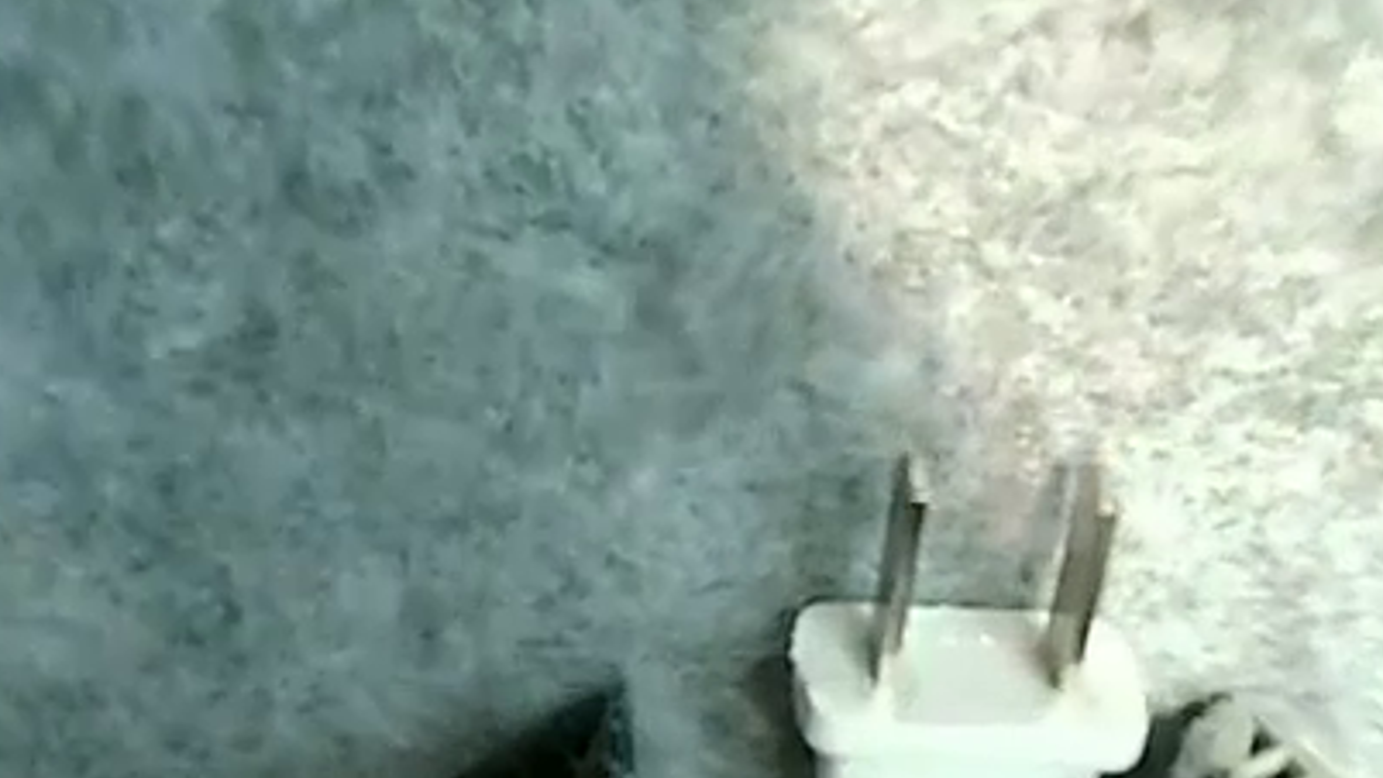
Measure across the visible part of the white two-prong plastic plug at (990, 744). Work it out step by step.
Physical span ~ 2.3 cm
Opposite edges: (815, 772), (1151, 719)
Apparent span = sqrt((1151 - 815)**2 + (772 - 719)**2) = 340 px
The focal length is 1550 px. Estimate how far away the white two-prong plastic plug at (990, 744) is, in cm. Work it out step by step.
Depth = focal length * physical span / apparent span = 1550 * 2.3 / 340 = 10.5 cm
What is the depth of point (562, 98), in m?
0.09
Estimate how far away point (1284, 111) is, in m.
0.09
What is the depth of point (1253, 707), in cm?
11.2
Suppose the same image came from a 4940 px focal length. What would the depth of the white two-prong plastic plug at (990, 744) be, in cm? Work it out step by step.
Depth = focal length * physical span / apparent span = 4940 * 2.3 / 340 = 33.4 cm
